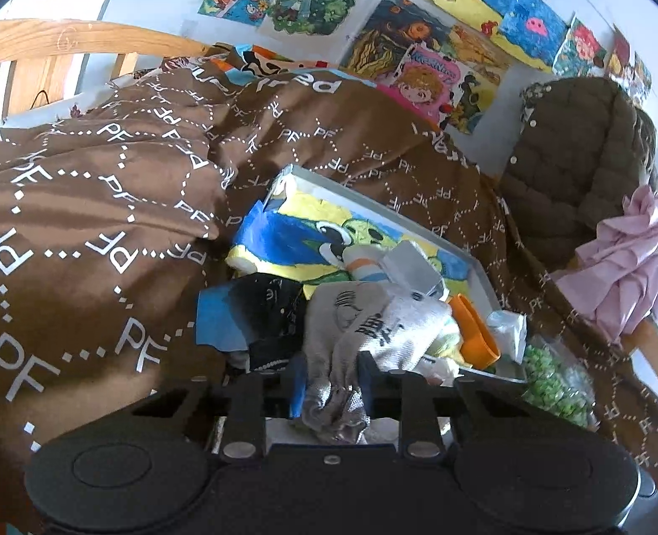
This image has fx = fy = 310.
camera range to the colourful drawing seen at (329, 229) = 41.6 centimeters.
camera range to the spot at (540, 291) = 51.7 centimeters.
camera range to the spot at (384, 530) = 3.8 centimeters.
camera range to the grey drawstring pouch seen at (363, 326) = 16.6 centimeters.
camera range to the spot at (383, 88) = 66.9 centimeters.
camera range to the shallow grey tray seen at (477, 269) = 49.2 centimeters.
